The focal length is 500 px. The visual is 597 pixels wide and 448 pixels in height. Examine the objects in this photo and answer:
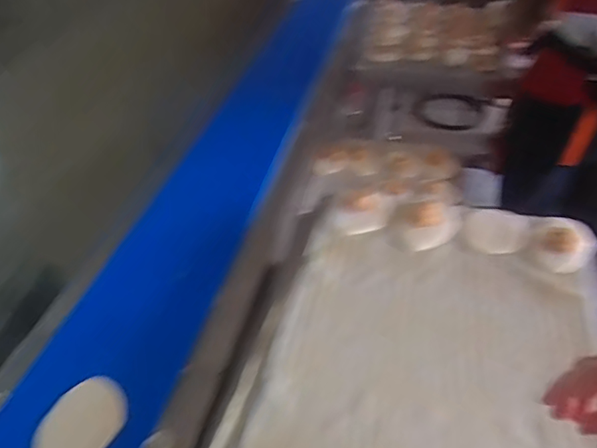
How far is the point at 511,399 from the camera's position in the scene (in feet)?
1.829

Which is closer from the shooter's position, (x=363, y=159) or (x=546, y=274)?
(x=546, y=274)

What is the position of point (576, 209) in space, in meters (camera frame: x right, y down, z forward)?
(0.825, -0.043, 1.457)

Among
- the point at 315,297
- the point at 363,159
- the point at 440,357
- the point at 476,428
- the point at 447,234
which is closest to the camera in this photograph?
the point at 476,428

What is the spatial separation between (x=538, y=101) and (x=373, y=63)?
1.916 ft

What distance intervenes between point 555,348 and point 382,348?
8.83 inches

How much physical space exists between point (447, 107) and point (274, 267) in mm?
2180

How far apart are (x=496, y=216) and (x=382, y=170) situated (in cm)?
51.9

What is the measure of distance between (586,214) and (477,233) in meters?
0.939

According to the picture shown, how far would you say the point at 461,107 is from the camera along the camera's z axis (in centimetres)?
271.5

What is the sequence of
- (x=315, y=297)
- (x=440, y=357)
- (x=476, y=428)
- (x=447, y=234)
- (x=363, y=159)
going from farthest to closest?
1. (x=363, y=159)
2. (x=447, y=234)
3. (x=315, y=297)
4. (x=440, y=357)
5. (x=476, y=428)

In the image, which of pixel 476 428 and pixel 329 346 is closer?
pixel 476 428

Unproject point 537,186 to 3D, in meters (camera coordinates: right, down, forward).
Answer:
(0.686, -0.108, 1.412)

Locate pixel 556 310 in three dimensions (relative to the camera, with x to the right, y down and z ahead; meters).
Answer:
(0.347, 0.116, 0.660)

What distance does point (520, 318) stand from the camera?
651mm

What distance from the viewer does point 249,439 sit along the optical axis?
513 millimetres

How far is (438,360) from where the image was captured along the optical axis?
1.938 ft

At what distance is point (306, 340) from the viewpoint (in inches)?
23.81

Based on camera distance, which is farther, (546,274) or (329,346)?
(546,274)

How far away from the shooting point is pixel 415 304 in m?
0.654

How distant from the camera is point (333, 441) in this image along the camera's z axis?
1.690ft

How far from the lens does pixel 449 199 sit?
3.951 ft

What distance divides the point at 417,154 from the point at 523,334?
741mm
